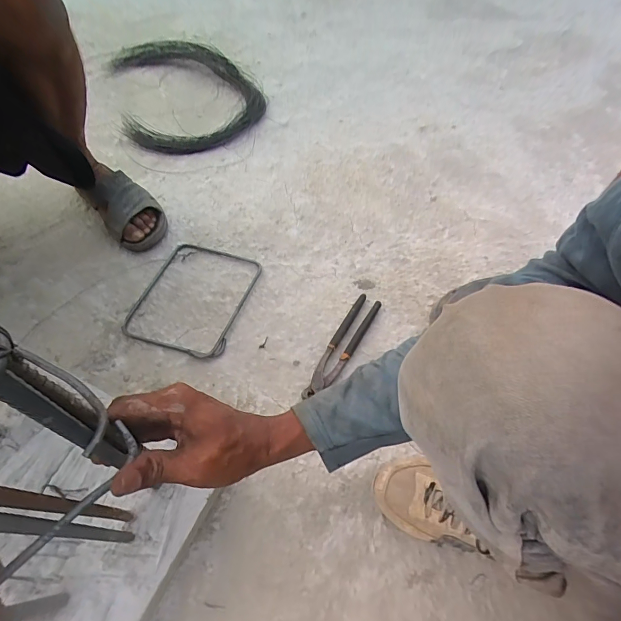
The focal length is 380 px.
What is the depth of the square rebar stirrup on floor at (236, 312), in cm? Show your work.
Edges: (219, 249), (170, 350)
Actual size across the line of sight ≈ 19.6 cm
Size in the image = √((219 − 170)² + (350 − 249)²) = 112 px
Depth = focal length × actual size ÷ size in the image = 380 × 19.6 ÷ 112 = 66.5 cm
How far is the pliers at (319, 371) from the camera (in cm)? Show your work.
Edges: (365, 294), (302, 399)
Actual size across the line of sight ≈ 20.4 cm
Size in the image = √((365 − 302)² + (399 − 294)²) = 122 px
Depth = focal length × actual size ÷ size in the image = 380 × 20.4 ÷ 122 = 63.5 cm
